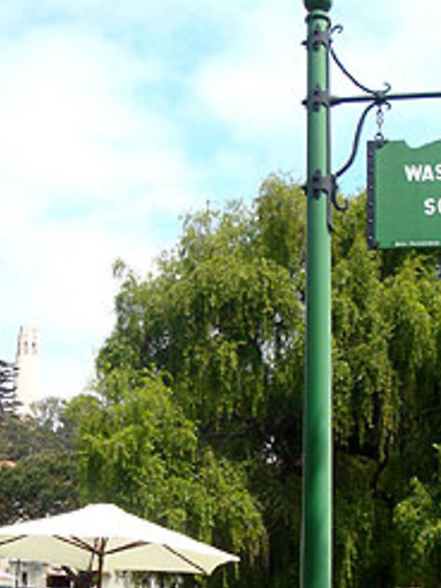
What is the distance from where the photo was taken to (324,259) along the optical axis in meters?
7.42

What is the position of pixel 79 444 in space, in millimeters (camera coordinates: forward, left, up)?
(19017, 2543, -2701)

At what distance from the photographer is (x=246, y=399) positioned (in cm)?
1913

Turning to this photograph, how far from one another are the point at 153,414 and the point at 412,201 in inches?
469

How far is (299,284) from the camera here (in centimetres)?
1957

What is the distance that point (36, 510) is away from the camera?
68905mm

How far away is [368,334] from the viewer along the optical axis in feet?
60.8

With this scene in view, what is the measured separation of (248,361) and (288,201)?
316cm

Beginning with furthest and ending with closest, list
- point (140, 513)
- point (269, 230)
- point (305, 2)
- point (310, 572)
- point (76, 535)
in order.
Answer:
point (269, 230)
point (140, 513)
point (76, 535)
point (305, 2)
point (310, 572)

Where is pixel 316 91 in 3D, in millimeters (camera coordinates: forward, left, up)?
(7710, -668, 1401)

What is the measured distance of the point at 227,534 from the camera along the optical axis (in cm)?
1809

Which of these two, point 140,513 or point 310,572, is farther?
point 140,513

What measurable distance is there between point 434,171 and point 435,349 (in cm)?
1146

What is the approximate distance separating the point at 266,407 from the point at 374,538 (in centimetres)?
301

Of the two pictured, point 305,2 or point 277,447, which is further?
point 277,447

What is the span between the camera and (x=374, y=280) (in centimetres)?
1928

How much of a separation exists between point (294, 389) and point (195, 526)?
3.11 metres

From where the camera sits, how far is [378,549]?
718 inches

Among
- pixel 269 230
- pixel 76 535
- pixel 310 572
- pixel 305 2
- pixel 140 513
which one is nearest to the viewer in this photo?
pixel 310 572

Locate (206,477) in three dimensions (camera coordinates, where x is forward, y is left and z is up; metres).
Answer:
(18.21, 0.24, -3.17)

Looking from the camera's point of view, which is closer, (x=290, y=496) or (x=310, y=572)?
(x=310, y=572)

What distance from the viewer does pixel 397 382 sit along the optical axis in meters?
18.4

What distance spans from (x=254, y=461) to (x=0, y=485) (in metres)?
51.7
